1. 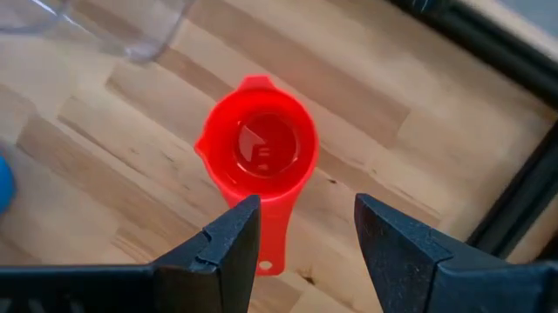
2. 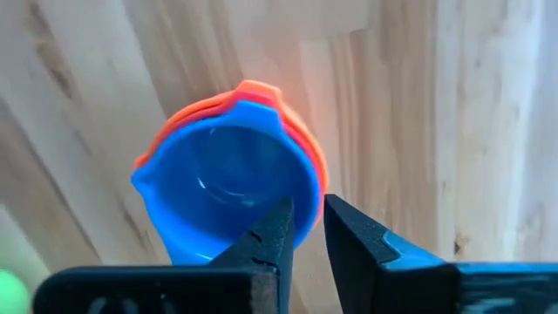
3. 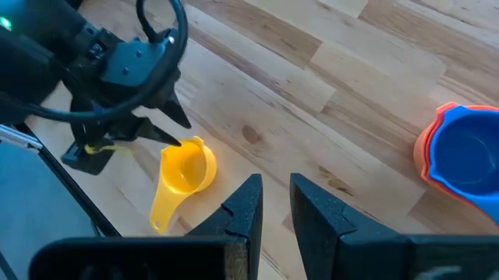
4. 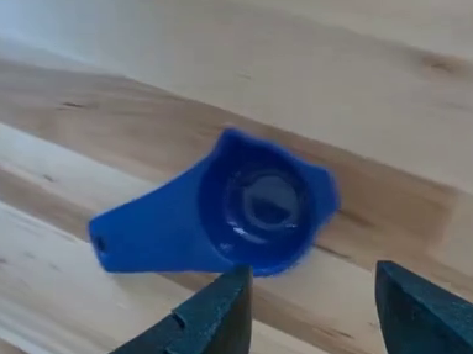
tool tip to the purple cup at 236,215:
73 mm
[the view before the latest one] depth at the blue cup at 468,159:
245 mm
